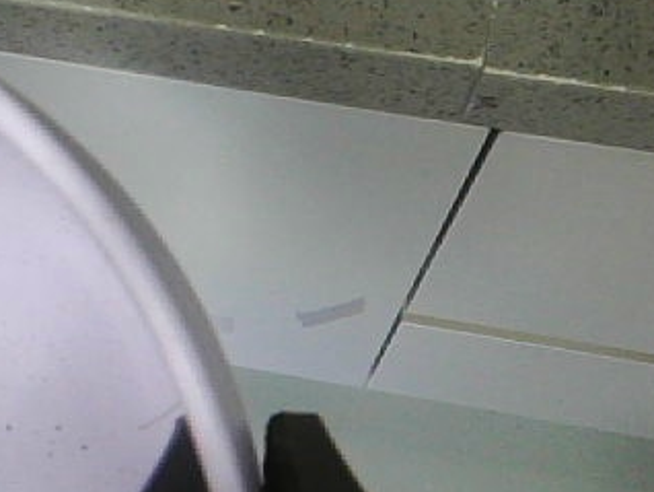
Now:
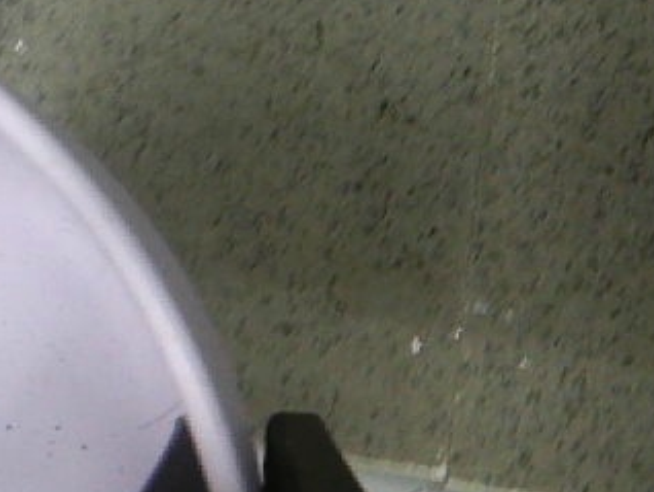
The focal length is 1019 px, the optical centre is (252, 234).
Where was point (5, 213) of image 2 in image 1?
moved
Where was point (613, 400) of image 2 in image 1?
[639, 3]
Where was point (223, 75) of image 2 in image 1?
out of view
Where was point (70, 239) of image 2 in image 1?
moved
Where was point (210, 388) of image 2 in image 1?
moved
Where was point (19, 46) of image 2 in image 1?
out of view
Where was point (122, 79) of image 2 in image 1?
out of view
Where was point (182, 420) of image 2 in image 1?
on the gripper
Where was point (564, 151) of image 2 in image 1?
out of view
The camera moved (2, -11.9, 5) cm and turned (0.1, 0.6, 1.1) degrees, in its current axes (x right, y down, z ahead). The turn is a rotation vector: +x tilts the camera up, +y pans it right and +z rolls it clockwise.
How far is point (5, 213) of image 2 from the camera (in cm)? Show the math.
Match in image 1: it moved, so can't triangulate
Depth ≈ 13.9 cm
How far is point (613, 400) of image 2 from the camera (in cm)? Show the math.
Match in image 1: (639, 3)
Lens distortion: small
Corrected for the turn = (639, 3) rotated by (-0.1, -0.6, -1.1) degrees = (622, -1)
Shift in y = -1 - 400 = -401 px
Pixels from centre = -1 - 234 = -235 px
Depth = (focal length · move down - pixels from centre · move ahead) / shift = (1019 · (-11.9) - (-235) · 5) / (-401) = (-12126.1 - (-1175)) / (-401) = -10951.1 / (-401) = 27.3 cm
